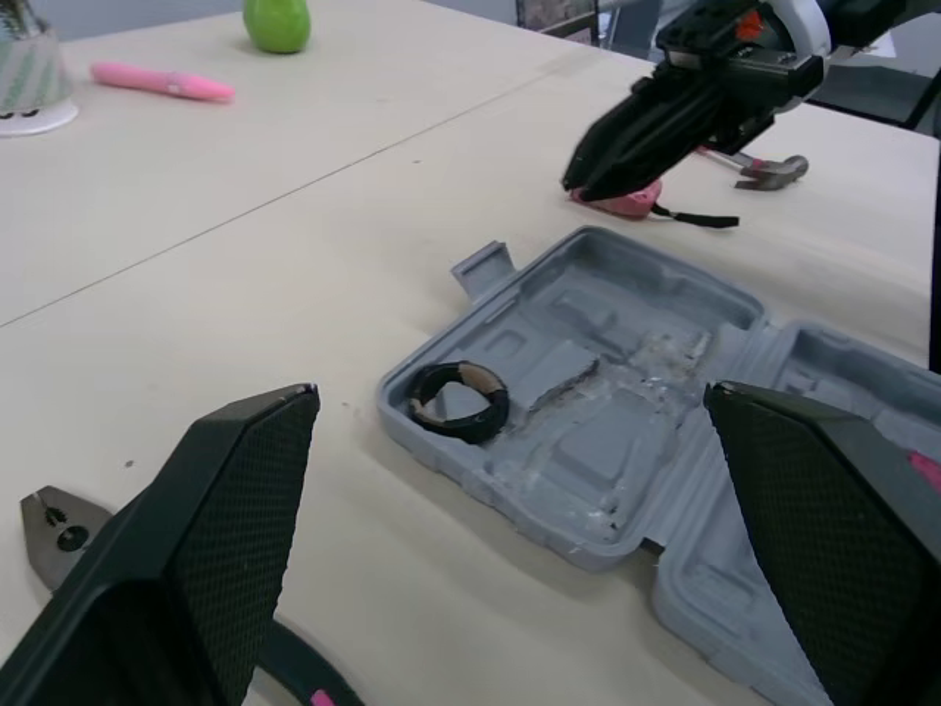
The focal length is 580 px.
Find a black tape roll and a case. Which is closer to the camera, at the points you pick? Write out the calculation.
Black tape roll: pixel (478, 427), depth ≈ 23.7 cm
Case: pixel (606, 337), depth ≈ 29.4 cm
Depths: 23.7 < 29.4
Closer to the camera: black tape roll
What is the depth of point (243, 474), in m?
0.072
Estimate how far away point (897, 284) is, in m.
0.387
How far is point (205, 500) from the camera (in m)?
0.064
